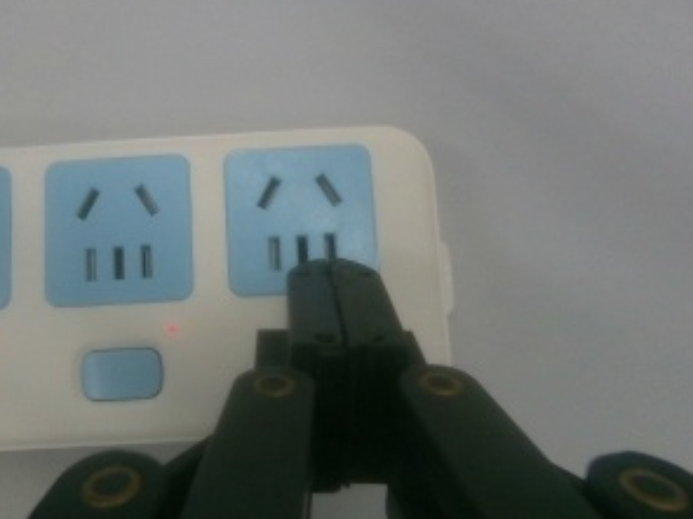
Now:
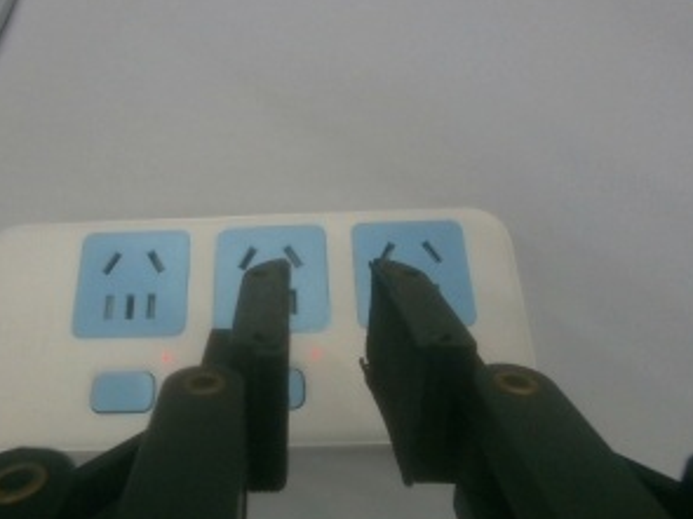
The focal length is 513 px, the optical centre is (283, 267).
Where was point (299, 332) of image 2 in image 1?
[153, 301]
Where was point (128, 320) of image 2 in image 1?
out of view
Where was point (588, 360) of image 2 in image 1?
[522, 302]
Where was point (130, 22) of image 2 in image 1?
out of view
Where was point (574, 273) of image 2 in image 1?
[519, 195]
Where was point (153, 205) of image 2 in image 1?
out of view
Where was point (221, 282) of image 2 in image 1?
[54, 238]
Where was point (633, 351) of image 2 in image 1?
[575, 290]
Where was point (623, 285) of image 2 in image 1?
[576, 209]
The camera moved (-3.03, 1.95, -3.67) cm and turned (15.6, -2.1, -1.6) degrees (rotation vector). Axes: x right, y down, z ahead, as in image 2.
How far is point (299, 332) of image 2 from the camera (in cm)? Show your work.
In image 1: (153, 301)
Lens distortion: small
Corrected for the turn = (153, 301) rotated by (-15.6, 2.1, 1.6) degrees = (163, 443)
Disparity in x = 163 - 299 = -136 px
Pixels from centre = 163 - 283 = -120 px
Depth = (focal length * move right - pixels from centre * move ahead) / disparity = (513 * (-3.03) - (-120) * (-3.67)) / (-136) = (-1554.39 - 440.4) / (-136) = -1994.79 / (-136) = 14.7 cm
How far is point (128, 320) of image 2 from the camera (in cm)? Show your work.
In image 1: out of view, so can't triangulate
Depth by eye ≈ 15.1 cm
